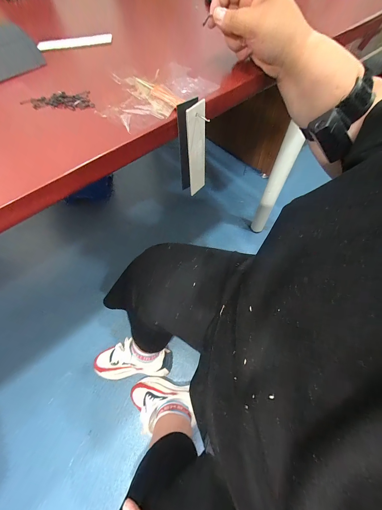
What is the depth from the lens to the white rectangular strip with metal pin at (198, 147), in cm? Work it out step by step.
Edges: (196, 102), (200, 189)
Actual size parallel to the image plane ≈ 11.6 cm
Size in pixels = √((200 − 196)² + (189 − 102)²) = 87 px
Focal length ≈ 210 px
Depth = focal length × actual size ÷ size in pixels = 210 × 11.6 ÷ 87 = 28.0 cm
